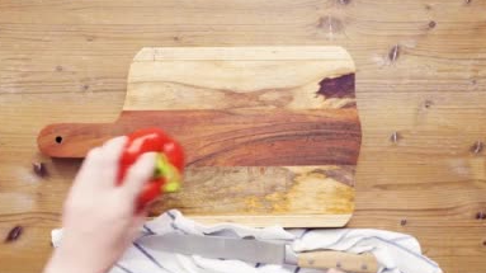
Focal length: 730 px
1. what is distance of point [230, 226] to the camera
99.6cm
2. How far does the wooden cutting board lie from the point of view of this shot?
102.0cm
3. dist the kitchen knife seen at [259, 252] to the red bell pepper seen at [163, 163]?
20.1cm
